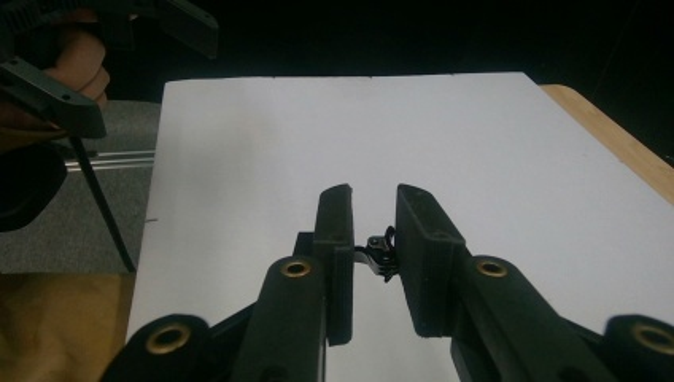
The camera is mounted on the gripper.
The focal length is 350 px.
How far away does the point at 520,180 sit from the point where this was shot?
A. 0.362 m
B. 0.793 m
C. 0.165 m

A. 0.362 m

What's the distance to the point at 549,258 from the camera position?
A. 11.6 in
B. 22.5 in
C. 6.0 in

A. 11.6 in

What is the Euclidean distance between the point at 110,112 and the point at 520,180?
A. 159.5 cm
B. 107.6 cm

A. 159.5 cm

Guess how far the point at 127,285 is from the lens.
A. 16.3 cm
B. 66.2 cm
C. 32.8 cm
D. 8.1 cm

C. 32.8 cm

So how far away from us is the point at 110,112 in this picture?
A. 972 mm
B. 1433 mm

B. 1433 mm

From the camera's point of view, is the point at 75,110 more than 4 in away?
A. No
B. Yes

B. Yes

